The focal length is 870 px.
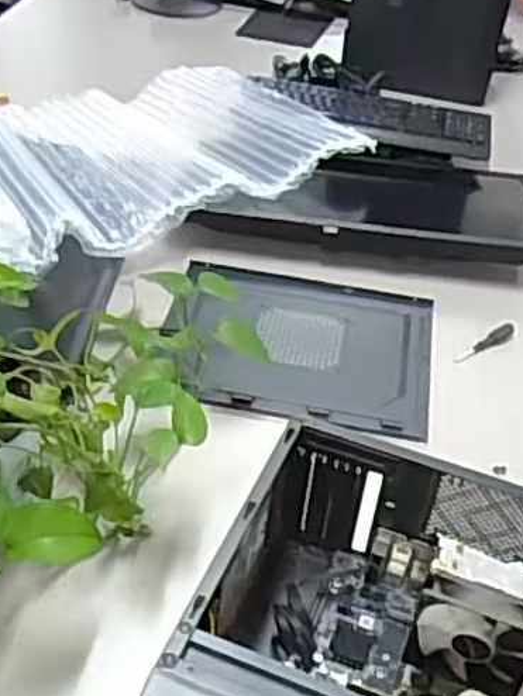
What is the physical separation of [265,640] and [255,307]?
1.630 feet

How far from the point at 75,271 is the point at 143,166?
0.964 feet

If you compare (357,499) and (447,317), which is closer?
(357,499)

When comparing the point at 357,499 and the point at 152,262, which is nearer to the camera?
the point at 357,499

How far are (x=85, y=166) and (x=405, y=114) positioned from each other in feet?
1.911

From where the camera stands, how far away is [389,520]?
31.09 inches

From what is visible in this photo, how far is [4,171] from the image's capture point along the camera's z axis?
1.199m

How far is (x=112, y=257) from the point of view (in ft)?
3.854

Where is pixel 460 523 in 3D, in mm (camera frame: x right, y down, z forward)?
(173, 153, 759)

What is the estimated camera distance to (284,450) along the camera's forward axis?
0.715m

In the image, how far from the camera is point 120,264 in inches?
45.60

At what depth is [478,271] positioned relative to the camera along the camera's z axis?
4.164 feet

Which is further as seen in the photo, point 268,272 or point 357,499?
point 268,272

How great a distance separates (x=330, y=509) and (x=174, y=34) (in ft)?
4.911

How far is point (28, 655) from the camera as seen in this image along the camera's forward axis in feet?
2.392

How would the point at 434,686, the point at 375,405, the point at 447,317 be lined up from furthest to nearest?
the point at 447,317, the point at 375,405, the point at 434,686

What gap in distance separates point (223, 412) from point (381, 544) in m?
0.271

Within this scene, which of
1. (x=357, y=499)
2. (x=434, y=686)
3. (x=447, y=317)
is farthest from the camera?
(x=447, y=317)

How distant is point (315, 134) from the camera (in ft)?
4.613

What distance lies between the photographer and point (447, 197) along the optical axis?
1.506m

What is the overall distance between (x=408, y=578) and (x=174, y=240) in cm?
61.7

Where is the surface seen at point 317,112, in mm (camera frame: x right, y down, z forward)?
(95, -400, 1474)

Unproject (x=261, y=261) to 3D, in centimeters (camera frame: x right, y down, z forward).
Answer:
(0.0, -12.4, 124.0)
